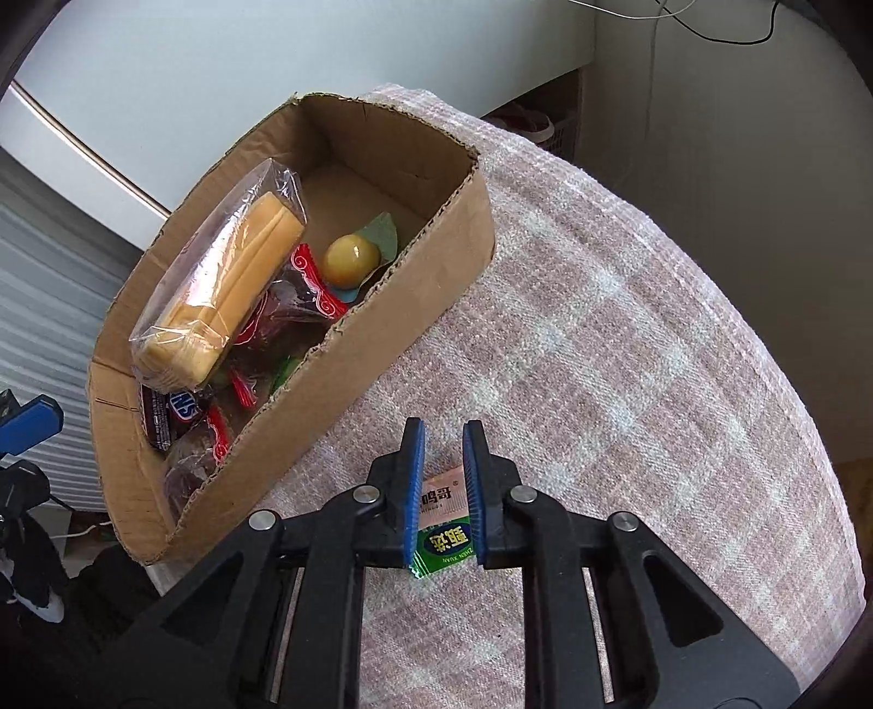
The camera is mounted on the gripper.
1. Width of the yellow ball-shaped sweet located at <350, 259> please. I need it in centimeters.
2.8 centimeters
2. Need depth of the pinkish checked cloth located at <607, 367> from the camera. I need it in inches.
5.2 inches
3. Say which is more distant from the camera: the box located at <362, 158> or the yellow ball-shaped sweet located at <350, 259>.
The box
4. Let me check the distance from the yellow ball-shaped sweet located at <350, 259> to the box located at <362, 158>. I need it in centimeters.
7.7 centimeters
